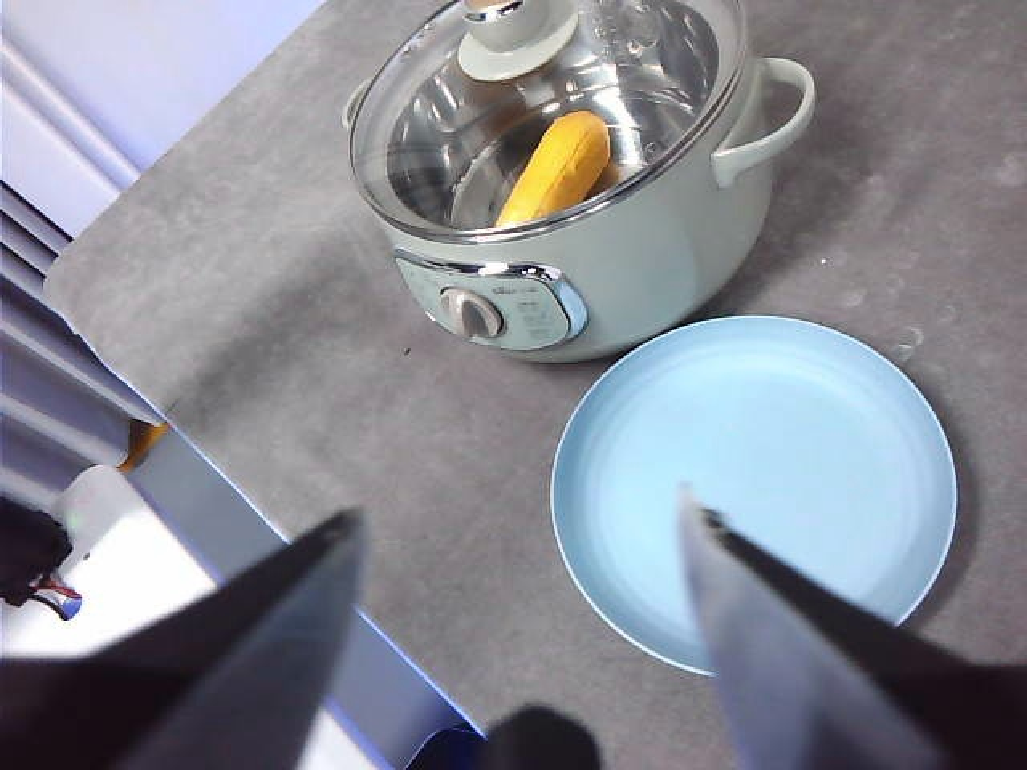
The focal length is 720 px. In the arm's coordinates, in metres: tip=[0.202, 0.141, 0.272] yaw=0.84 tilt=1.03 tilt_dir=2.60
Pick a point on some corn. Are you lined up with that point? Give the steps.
Corn: pixel (568, 161)
Going straight down, the gripper lands at: (688, 759)
Gap right in the picture ~ -0.023 m
Gap up in the picture ~ 0.326 m
Picture right, in the arm's axes = (cos(yaw), sin(yaw)) = (cos(0.84), sin(0.84)) = (0.667, 0.745)
Picture up, in the arm's axes = (-sin(yaw), cos(yaw)) = (-0.745, 0.667)
Move = gap right * picture right + gap up * picture up = -0.023 * (0.667, 0.745) + 0.326 * (-0.745, 0.667) = (-0.258, 0.200) m
Target = tip + move = (0.202, 0.141) + (-0.258, 0.200) = (-0.056, 0.341) m
Length of the move = sqrt((-0.258)**2 + 0.200**2) = 0.326 m
Lined up (within 0.02 m)? 0.326 >= 0.02, so no
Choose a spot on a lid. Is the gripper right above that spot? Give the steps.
Lid: pixel (454, 116)
Going straight down, the gripper lands at: (688, 759)
Gap right in the picture ~ -0.100 m
Gap up in the picture ~ 0.386 m
Picture right, in the arm's axes = (cos(yaw), sin(yaw)) = (cos(0.84), sin(0.84)) = (0.667, 0.745)
Picture up, in the arm's axes = (-sin(yaw), cos(yaw)) = (-0.745, 0.667)
Move = gap right * picture right + gap up * picture up = -0.100 * (0.667, 0.745) + 0.386 * (-0.745, 0.667) = (-0.354, 0.183) m
Target = tip + move = (0.202, 0.141) + (-0.354, 0.183) = (-0.152, 0.324) m
Length of the move = sqrt((-0.354)**2 + 0.183**2) = 0.399 m
Lined up (within 0.02 m)? 0.399 >= 0.02, so no
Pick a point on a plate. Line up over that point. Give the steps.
Plate: pixel (793, 429)
Going straight down, the gripper lands at: (688, 759)
Gap right in the picture ~ 0.078 m
Gap up in the picture ~ 0.157 m
Picture right, in the arm's axes = (cos(yaw), sin(yaw)) = (cos(0.84), sin(0.84)) = (0.667, 0.745)
Picture up, in the arm's axes = (-sin(yaw), cos(yaw)) = (-0.745, 0.667)
Move = gap right * picture right + gap up * picture up = 0.078 * (0.667, 0.745) + 0.157 * (-0.745, 0.667) = (-0.065, 0.163) m
Target = tip + move = (0.202, 0.141) + (-0.065, 0.163) = (0.137, 0.304) m
Length of the move = sqrt((-0.065)**2 + 0.163**2) = 0.175 m
Lined up to begin with (within 0.02 m)? 0.175 >= 0.02, so no
